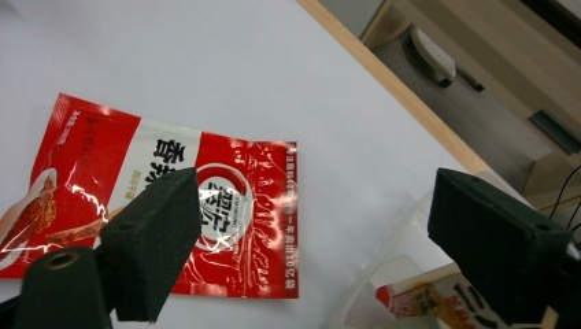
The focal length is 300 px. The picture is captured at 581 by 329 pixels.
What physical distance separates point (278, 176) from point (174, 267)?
22.3cm

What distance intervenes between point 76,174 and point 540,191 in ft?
5.932

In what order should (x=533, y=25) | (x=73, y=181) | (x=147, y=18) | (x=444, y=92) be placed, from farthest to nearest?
(x=444, y=92) > (x=533, y=25) > (x=147, y=18) > (x=73, y=181)

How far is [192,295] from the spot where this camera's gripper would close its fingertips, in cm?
17.2

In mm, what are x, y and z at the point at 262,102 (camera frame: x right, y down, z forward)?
(-33, -75, 361)

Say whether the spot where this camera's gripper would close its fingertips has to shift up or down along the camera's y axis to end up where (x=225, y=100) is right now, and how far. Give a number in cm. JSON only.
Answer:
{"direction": "up", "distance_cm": 7.9}

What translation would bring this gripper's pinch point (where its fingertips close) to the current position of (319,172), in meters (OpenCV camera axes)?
(0.025, 0.002, 0.225)

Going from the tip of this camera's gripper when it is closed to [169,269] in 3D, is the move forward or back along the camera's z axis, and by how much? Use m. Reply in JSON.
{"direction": "back", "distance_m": 0.037}

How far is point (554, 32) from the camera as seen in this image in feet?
3.463

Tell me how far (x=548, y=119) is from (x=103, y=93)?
1511 mm

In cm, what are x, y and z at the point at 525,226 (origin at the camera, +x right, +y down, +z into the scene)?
(5.1, 1.3, 6.3)

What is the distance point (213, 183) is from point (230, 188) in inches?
0.68

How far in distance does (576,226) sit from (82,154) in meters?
1.825

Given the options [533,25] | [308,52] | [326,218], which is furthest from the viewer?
[533,25]

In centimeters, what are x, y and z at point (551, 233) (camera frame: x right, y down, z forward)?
(5.4, 1.4, 6.0)

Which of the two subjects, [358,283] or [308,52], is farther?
[308,52]

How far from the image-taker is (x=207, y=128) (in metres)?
0.313

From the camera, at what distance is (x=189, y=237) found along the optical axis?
8.9 centimetres

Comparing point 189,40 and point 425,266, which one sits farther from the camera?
point 189,40

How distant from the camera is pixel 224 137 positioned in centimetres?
31.1

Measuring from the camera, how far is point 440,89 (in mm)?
1755

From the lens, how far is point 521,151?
67.98 inches

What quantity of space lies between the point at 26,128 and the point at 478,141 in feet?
6.096

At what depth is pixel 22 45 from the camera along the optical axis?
0.941 feet

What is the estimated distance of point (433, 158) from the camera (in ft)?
1.395

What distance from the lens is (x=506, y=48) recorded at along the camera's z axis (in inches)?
46.05

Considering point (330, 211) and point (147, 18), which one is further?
point (147, 18)
